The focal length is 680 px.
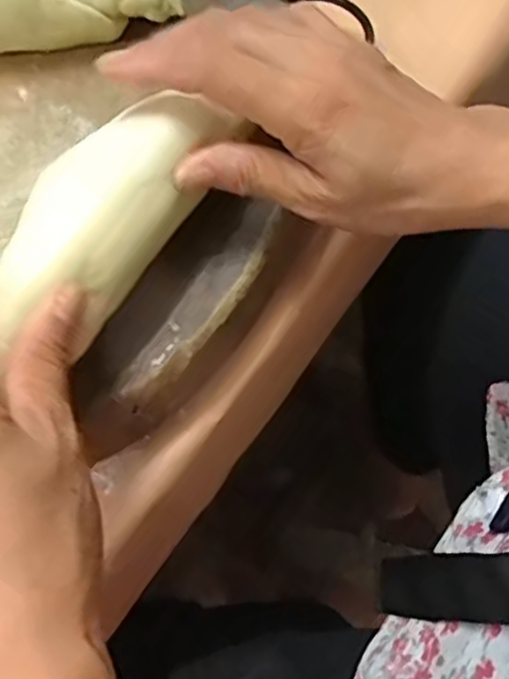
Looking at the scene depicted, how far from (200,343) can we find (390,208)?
0.310ft

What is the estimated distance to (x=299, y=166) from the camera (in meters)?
0.256

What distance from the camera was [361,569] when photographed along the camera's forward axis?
37.77 inches

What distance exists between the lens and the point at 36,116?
331 mm

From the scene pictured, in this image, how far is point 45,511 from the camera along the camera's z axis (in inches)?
7.96

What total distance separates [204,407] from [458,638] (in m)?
0.165

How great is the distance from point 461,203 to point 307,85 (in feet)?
0.238

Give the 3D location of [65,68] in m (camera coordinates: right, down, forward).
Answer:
(-0.088, -0.131, 0.338)

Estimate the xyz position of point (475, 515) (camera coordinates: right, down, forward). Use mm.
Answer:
(125, 98, 371)

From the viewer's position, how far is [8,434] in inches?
8.10

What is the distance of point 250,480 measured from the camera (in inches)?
38.19

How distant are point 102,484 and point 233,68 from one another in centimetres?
18.2

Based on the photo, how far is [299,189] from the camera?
258 mm

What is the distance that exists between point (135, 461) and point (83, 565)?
0.355 feet

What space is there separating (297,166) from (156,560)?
0.191 meters

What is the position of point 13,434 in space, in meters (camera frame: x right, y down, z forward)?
(-0.067, 0.027, 0.207)

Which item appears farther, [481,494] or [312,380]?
[312,380]

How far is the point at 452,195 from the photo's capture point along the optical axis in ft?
0.822

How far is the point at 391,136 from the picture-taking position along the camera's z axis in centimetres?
24.4
